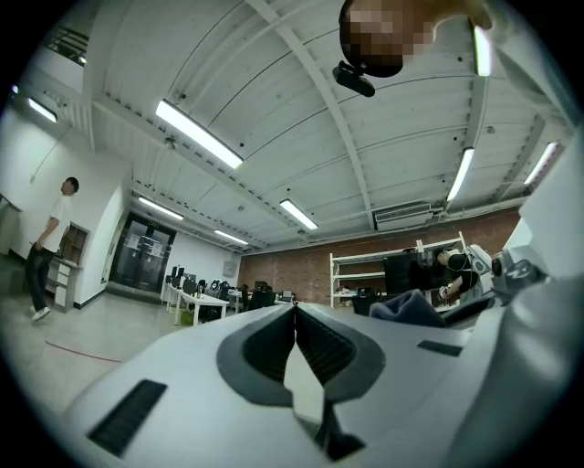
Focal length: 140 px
Measured from the camera, pixel [218, 234] is 439 cm away.
The image puts pixel [350, 132] at a depth of 146 cm.
Pixel [366, 204] sits 252 cm from the camera.
Checking pixel [224, 272] against pixel [305, 186], the farther from the camera turns out to be pixel [224, 272].
From where the picture was taken, pixel [304, 178] is about 231 cm away.
